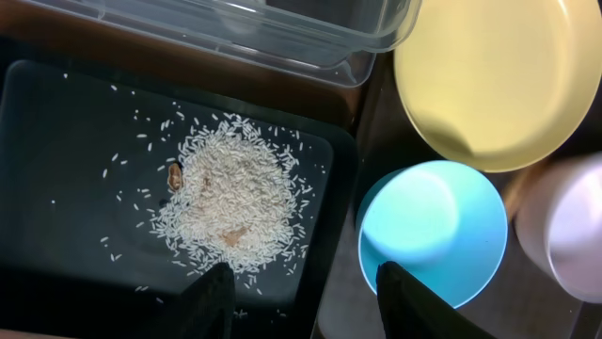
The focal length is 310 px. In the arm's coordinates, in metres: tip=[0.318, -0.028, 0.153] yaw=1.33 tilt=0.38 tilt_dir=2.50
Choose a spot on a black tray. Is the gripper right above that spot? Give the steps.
Black tray: pixel (68, 122)
Where the gripper would land: (272, 191)
Offset right in the picture ≈ -0.151 m
Offset up in the picture ≈ 0.054 m
Picture right, in the arm's axes = (cos(yaw), sin(yaw)) = (cos(1.33), sin(1.33)) = (0.238, 0.971)
Picture up, in the arm's axes = (-sin(yaw), cos(yaw)) = (-0.971, 0.238)
Move = offset right * picture right + offset up * picture up = -0.151 * (0.238, 0.971) + 0.054 * (-0.971, 0.238) = (-0.088, -0.134) m
Target = tip + move = (0.318, -0.028) + (-0.088, -0.134) = (0.230, -0.162) m
Length of the move = sqrt((-0.088)^2 + (-0.134)^2) = 0.160 m
Lined up (within 0.02 m)? 0.160 >= 0.02, so no
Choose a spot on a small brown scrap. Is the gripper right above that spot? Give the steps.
Small brown scrap: pixel (174, 182)
Where the gripper would land: (272, 191)
Offset right in the picture ≈ -0.076 m
Offset up in the picture ≈ 0.008 m
Picture right, in the arm's axes = (cos(yaw), sin(yaw)) = (cos(1.33), sin(1.33)) = (0.238, 0.971)
Picture up, in the arm's axes = (-sin(yaw), cos(yaw)) = (-0.971, 0.238)
Move = offset right * picture right + offset up * picture up = -0.076 * (0.238, 0.971) + 0.008 * (-0.971, 0.238) = (-0.026, -0.072) m
Target = tip + move = (0.318, -0.028) + (-0.026, -0.072) = (0.292, -0.100) m
Length of the move = sqrt((-0.026)^2 + (-0.072)^2) = 0.077 m
Lined up (within 0.02 m)? 0.077 >= 0.02, so no
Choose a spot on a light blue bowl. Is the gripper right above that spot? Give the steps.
Light blue bowl: pixel (434, 222)
Where the gripper would land: (272, 191)
Offset right in the picture ≈ 0.143 m
Offset up in the picture ≈ -0.031 m
Picture right, in the arm's axes = (cos(yaw), sin(yaw)) = (cos(1.33), sin(1.33)) = (0.238, 0.971)
Picture up, in the arm's axes = (-sin(yaw), cos(yaw)) = (-0.971, 0.238)
Move = offset right * picture right + offset up * picture up = 0.143 * (0.238, 0.971) + (-0.031) * (-0.971, 0.238) = (0.064, 0.131) m
Target = tip + move = (0.318, -0.028) + (0.064, 0.131) = (0.382, 0.103) m
Length of the move = sqrt(0.064^2 + 0.131^2) = 0.146 m
Lined up (within 0.02 m)? 0.146 >= 0.02, so no
